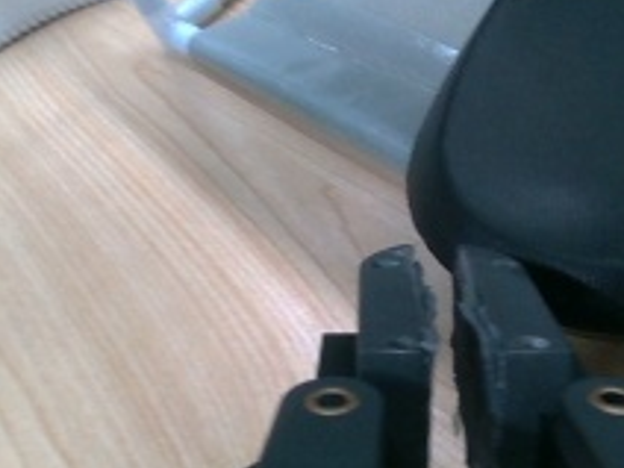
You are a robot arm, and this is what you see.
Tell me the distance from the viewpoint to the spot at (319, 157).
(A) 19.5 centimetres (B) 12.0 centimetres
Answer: (A)
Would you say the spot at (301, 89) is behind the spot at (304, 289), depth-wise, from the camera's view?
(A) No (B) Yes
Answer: (B)
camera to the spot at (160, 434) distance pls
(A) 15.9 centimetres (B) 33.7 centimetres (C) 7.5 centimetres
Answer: (A)
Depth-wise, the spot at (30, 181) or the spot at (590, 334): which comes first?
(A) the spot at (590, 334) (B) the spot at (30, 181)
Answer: (A)
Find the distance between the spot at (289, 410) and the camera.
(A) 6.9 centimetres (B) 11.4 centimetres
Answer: (A)
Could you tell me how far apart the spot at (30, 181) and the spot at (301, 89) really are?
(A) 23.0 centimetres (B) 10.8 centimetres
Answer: (B)
